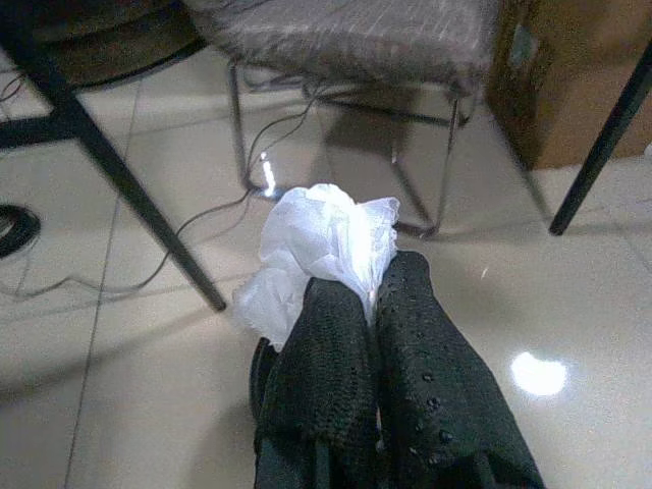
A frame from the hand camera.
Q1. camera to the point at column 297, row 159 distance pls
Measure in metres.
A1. 1.023 meters.

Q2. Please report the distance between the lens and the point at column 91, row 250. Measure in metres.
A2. 0.924 meters.

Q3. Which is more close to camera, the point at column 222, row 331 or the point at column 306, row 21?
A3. The point at column 306, row 21.

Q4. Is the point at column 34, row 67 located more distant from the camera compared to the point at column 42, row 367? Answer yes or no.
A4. No.

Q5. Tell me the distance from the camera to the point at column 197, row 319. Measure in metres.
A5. 0.812 meters.

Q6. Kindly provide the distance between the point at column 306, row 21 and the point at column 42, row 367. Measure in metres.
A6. 0.786 meters.

